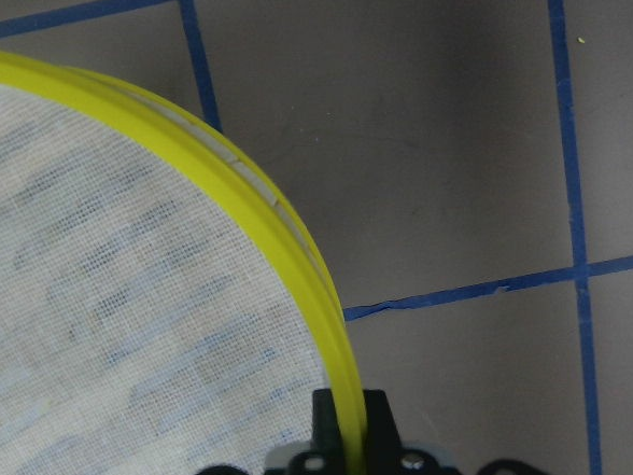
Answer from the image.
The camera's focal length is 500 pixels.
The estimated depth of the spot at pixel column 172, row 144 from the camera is 115mm.
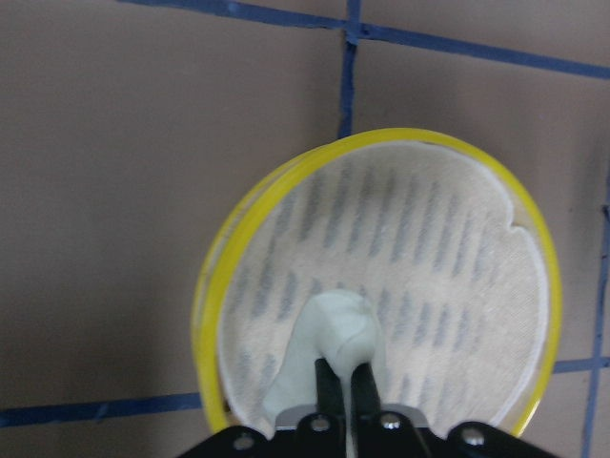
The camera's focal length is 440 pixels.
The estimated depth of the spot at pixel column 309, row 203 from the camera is 256mm.
